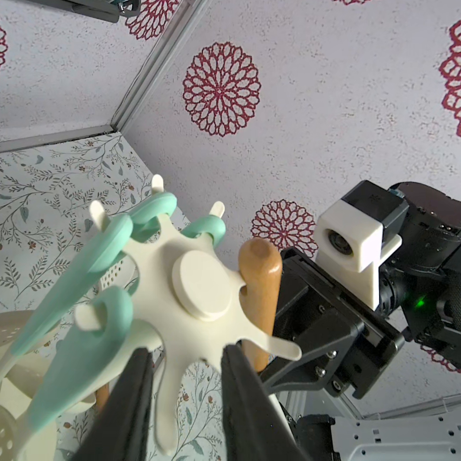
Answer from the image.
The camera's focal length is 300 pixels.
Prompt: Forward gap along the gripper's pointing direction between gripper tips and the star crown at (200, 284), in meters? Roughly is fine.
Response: 0.02

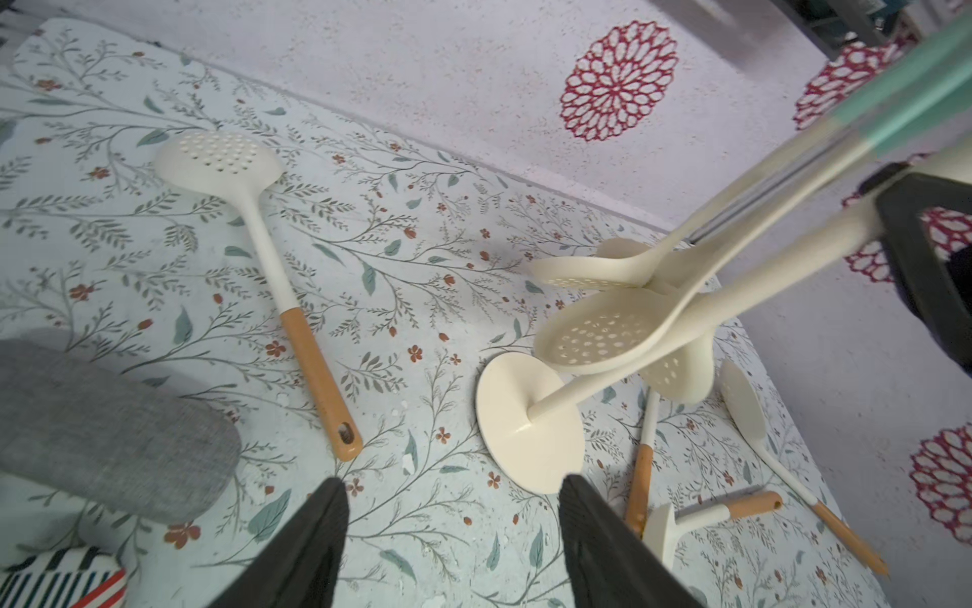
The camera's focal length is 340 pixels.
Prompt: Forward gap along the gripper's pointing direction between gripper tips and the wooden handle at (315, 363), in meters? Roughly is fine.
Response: 0.16

